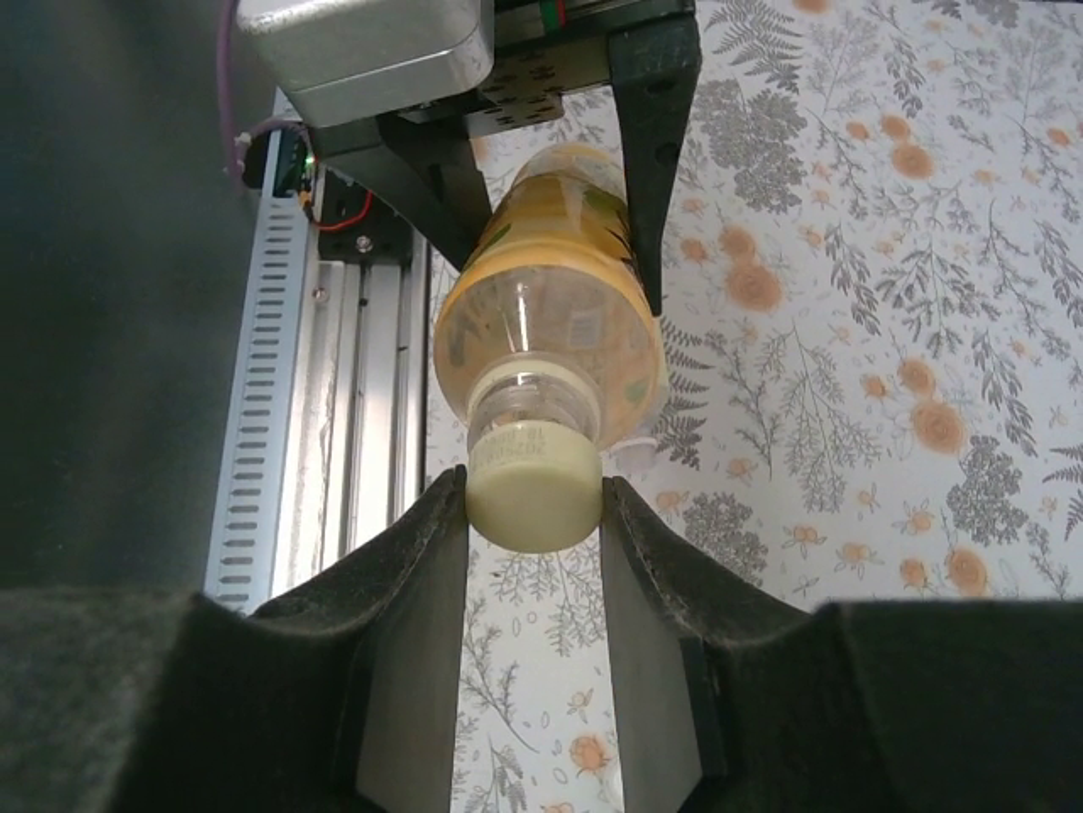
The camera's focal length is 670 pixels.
Q1. Width of the cap located at column 533, row 503 please.
A1. 28 mm

Q2. Let me know the depth of the cap located at column 533, row 503.
A2. 123 mm

